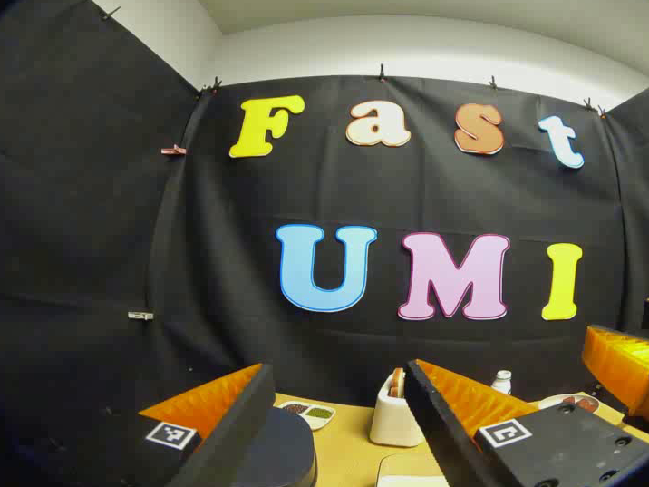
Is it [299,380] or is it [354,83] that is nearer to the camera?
[299,380]

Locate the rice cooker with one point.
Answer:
[275, 468]

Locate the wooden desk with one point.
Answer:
[347,482]

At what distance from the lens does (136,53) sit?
706mm

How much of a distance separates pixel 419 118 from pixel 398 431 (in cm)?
110.4

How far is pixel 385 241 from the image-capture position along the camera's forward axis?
2.900ft

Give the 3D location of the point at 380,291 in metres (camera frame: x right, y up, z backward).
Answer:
(0.169, -0.168, -0.860)

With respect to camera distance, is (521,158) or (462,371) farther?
(521,158)

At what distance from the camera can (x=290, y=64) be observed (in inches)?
50.34

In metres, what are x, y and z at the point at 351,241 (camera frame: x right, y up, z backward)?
(0.083, 0.006, -0.898)

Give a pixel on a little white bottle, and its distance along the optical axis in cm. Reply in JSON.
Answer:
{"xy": [502, 382], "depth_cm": 51.7}

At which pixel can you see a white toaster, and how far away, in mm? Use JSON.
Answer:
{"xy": [396, 418], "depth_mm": 511}

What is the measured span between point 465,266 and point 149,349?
1178 millimetres

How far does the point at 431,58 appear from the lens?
45.72 inches

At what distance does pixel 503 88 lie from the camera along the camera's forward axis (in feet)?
2.971

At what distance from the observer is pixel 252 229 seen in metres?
0.967

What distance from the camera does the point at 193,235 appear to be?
39.59 inches

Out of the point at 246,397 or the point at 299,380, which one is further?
the point at 299,380

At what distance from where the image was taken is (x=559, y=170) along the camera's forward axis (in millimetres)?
785

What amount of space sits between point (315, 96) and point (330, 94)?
6.0 cm

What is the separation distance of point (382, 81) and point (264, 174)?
648 millimetres

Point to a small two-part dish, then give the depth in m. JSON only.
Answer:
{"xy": [307, 413], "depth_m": 0.720}
